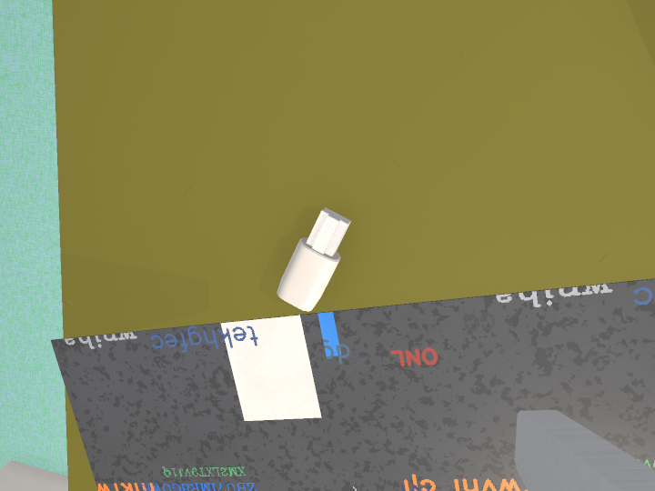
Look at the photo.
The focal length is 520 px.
Prompt: Could you estimate how far the surface at x=603, y=394 is from the camera (m)? Reply in plain English.
Response: Somewhere near 0.202 meters.

Prompt: farther from camera: the surface at x=507, y=67 or the surface at x=361, y=421? Reply in plain English.
Response: The surface at x=361, y=421, I'd say.

Prompt: For the surface at x=17, y=222 and the plug near x=313, y=262, which is farther from the camera? Reply in plain English.
Response: That would be the surface at x=17, y=222.

Prompt: Could you estimate how far the surface at x=366, y=165 is from the camera (m)? Reply in plain English.
Response: 0.203 meters or so.

Prompt: In the actual world, the surface at x=603, y=394 is how far from the plug near x=313, y=262 (m)? Reply in plain English.
Response: Roughly 0.124 meters.

Prompt: From where this photo was taken, how far away is the surface at x=518, y=139 (m)? Reply in plain English.
Response: The depth is 0.188 meters.

Prompt: Depth to the surface at x=219, y=130, please. [m] Reply in plain English.
Response: That's 0.213 meters.

